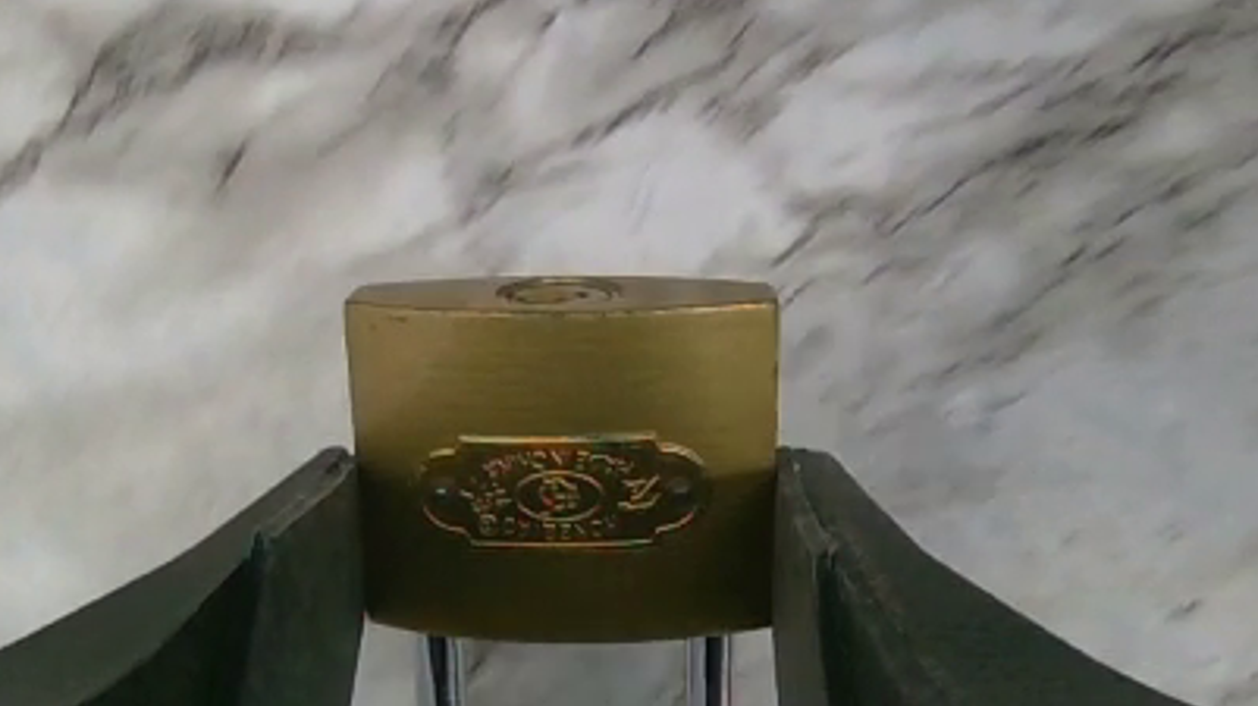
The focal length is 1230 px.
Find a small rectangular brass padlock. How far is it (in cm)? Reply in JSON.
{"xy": [566, 437], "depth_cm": 13.1}
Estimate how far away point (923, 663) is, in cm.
8.3
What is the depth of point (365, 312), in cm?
13.4
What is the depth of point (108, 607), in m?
0.095
